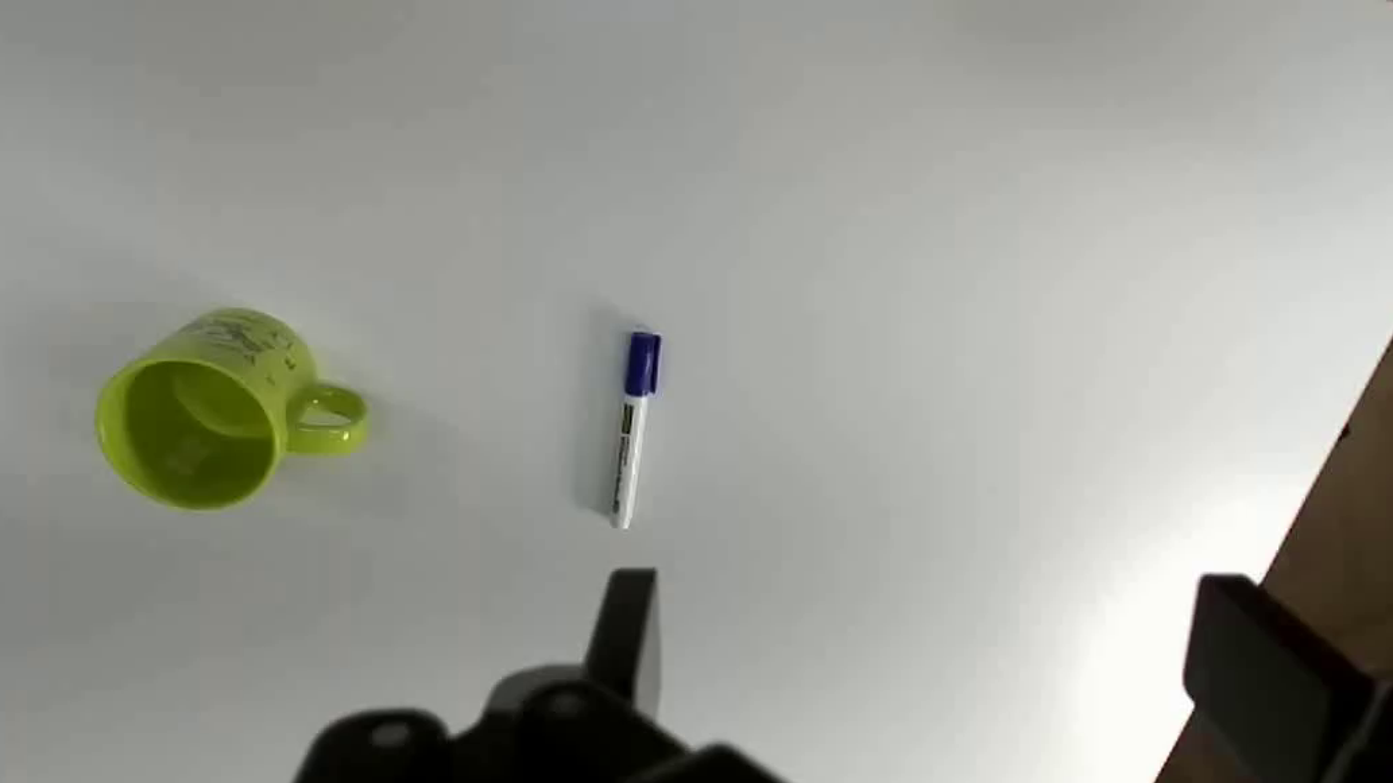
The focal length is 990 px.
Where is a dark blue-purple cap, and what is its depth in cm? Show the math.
Location: (646, 341)
Edges: (639, 397), (646, 332)
Span in pixels = √((646 - 639)² + (397 - 332)²) = 65 px
Physical span ≈ 4.0 cm
Depth = focal length × physical span / span in pixels = 990 × 4.0 / 65 = 60.9 cm
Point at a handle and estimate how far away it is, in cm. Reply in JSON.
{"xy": [316, 440], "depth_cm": 52.8}
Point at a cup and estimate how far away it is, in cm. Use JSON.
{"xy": [202, 440], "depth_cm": 57.2}
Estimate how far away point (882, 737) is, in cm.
77.7
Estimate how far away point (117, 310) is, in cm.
56.2
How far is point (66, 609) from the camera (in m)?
0.634
